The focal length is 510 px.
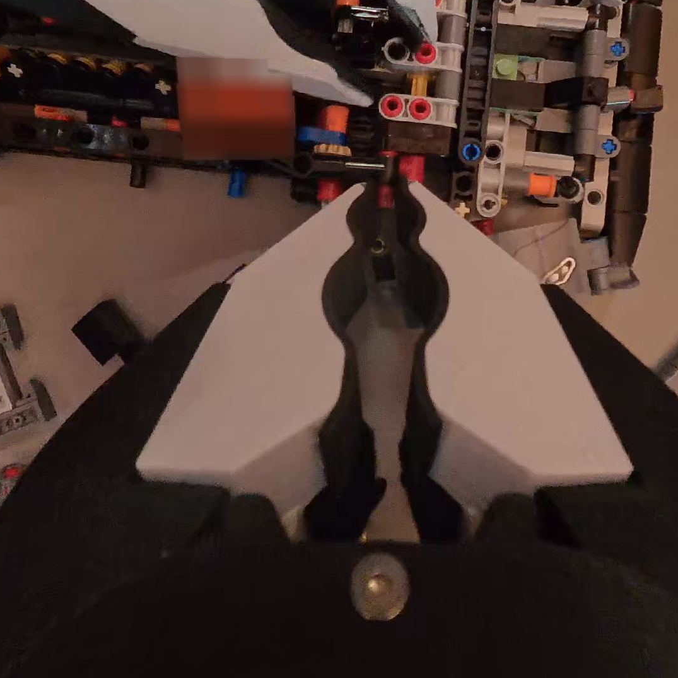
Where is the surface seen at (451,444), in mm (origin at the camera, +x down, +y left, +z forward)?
(13, -16, 72)

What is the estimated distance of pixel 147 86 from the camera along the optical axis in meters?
0.143

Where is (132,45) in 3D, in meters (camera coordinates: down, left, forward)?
(-0.086, 0.060, 0.138)

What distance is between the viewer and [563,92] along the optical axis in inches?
5.58

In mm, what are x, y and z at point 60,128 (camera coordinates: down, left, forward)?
(-63, 81, 146)

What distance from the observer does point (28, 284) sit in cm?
18.3

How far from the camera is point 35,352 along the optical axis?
187 millimetres

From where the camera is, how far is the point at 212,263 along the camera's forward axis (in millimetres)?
179

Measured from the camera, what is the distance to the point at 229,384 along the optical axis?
79 mm

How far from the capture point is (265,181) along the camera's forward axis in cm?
17.2

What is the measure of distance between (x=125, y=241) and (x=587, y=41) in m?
0.166

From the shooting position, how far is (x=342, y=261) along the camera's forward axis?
0.327ft

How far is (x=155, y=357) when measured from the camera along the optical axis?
8.4 cm

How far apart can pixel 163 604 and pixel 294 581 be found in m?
0.012

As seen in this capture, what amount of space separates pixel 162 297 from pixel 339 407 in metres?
0.125
